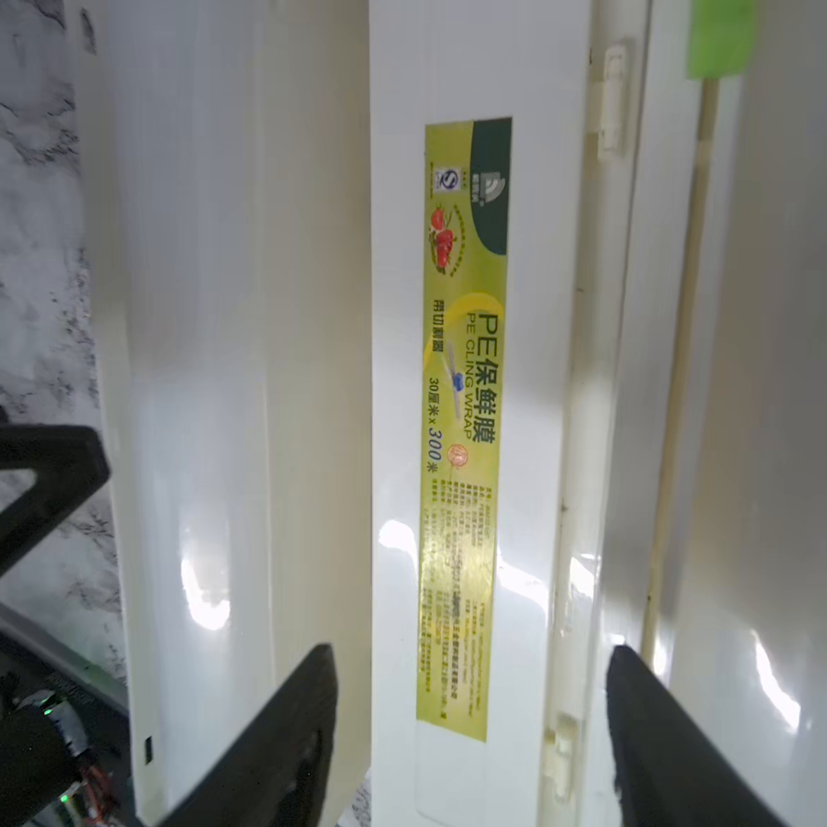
How far forward of the tool tip is the lid located at (467, 408), along the tool axis? No need to be exact. about 5 cm
In the picture from the camera on the wrist, what's the up/down difference between the lid located at (467, 408) and the gripper's direction line? No need to be exact. 3 cm up
